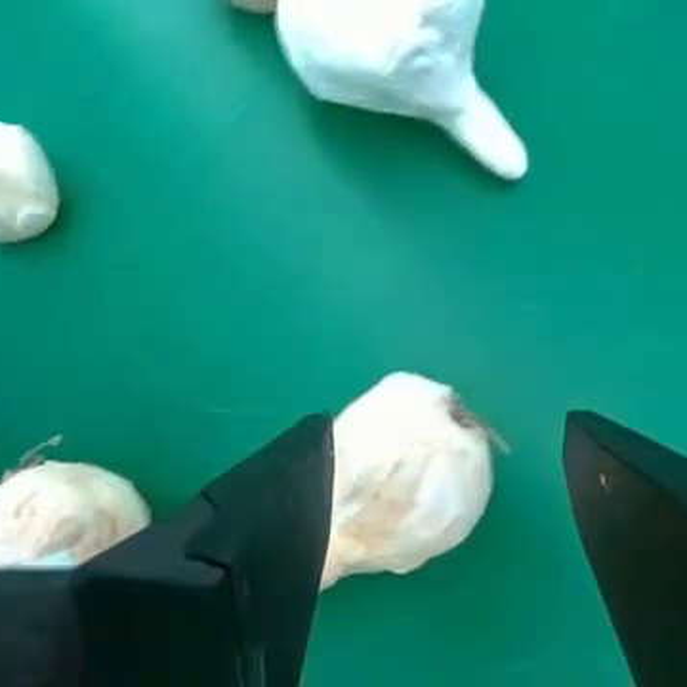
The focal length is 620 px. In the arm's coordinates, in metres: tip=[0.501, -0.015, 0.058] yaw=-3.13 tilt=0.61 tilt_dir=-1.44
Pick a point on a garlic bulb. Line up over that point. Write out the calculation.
Garlic bulb: at (407, 474)
Spot straight below the gripper: (438, 451)
Offset right in the picture ≈ -0.006 m
Offset up in the picture ≈ -0.004 m
Picture right, in the arm's axes = (cos(yaw), sin(yaw)) = (cos(-3.13), sin(-3.13)) = (-1.000, -0.012)
Picture up, in the arm's axes = (-sin(yaw), cos(yaw)) = (0.012, -1.000)
Move = offset right × picture right + offset up × picture up = -0.006 × (-1.000, -0.012) + (-0.004) × (0.012, -1.000) = (0.006, 0.004) m
Target = tip + move = (0.501, -0.015) + (0.006, 0.004) = (0.507, -0.011) m
Length of the move = √(0.006² + 0.004²) = 0.007 m
Already lined up (within 0.02 m)? 0.007 < 0.02, so yes
